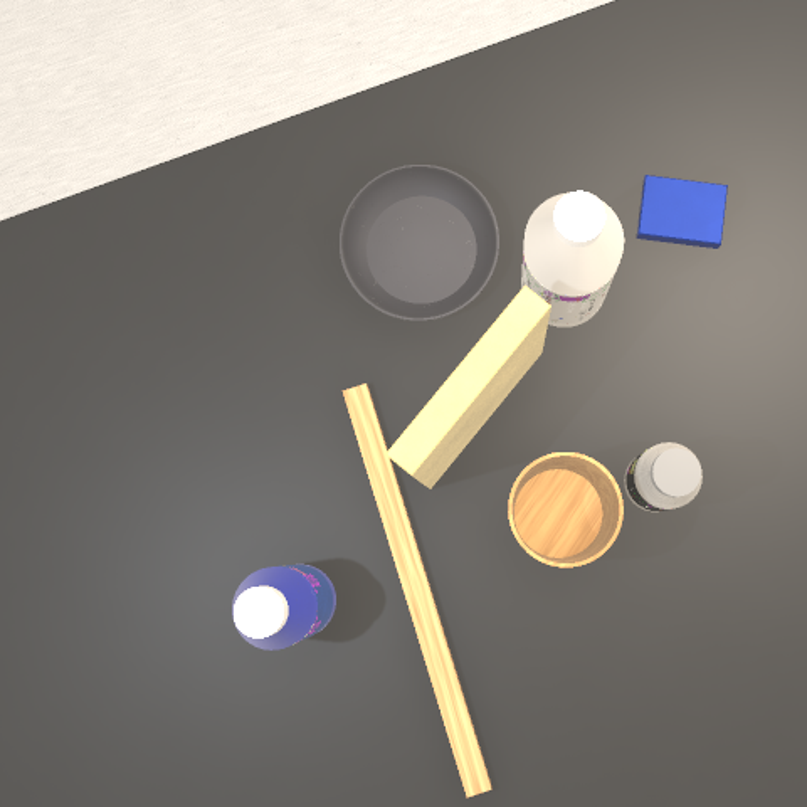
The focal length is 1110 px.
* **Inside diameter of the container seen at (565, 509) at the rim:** 2.6 in
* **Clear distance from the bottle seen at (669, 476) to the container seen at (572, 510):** 0.6 in
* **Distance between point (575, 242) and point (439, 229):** 7.8 in
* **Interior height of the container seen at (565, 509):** 3.8 in
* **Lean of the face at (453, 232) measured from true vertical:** 90 degrees
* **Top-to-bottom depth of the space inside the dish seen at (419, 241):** 0.8 in
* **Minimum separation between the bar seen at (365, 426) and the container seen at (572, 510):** 2.7 in
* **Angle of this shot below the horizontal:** 81 degrees
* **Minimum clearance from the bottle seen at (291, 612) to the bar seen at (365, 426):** 1.9 in
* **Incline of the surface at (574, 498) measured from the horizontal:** 0 degrees
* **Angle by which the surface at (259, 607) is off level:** 0 degrees
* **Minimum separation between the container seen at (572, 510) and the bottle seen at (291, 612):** 5.2 in
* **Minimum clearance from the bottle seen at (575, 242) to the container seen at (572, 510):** 3.9 in
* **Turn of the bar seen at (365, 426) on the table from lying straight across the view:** 73 degrees
